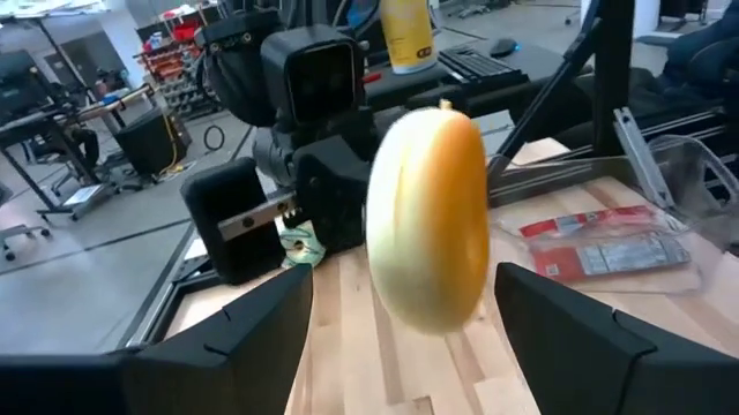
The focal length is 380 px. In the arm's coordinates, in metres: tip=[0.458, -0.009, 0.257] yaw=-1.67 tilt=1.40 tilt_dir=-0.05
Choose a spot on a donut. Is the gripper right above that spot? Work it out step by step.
Donut: pixel (430, 219)
Going straight down, the gripper lands at: (416, 306)
Error right in the picture ≈ 0.010 m
Error up in the picture ≈ 0.010 m
Picture right, in the arm's axes = (cos(yaw), sin(yaw)) = (cos(-1.67), sin(-1.67)) = (-0.099, -0.995)
Picture up, in the arm's axes = (-sin(yaw), cos(yaw)) = (0.995, -0.099)
Move = error right × picture right + error up × picture up = 0.010 × (-0.099, -0.995) + 0.010 × (0.995, -0.099) = (0.009, -0.011) m
Target = tip + move = (0.458, -0.009) + (0.009, -0.011) = (0.467, -0.020) m
Length of the move = √(0.009² + (-0.011)²) = 0.014 m
Lined up (within 0.02 m)? 0.014 < 0.02, so yes
